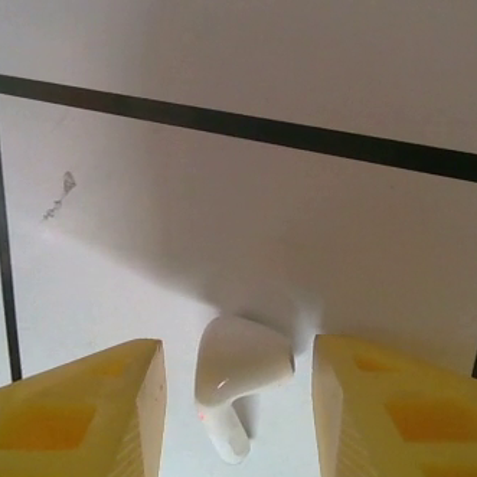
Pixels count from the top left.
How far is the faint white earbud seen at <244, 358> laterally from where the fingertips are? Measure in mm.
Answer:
right by 1 millimeter
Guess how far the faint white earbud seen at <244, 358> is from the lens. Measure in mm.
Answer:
94 millimeters
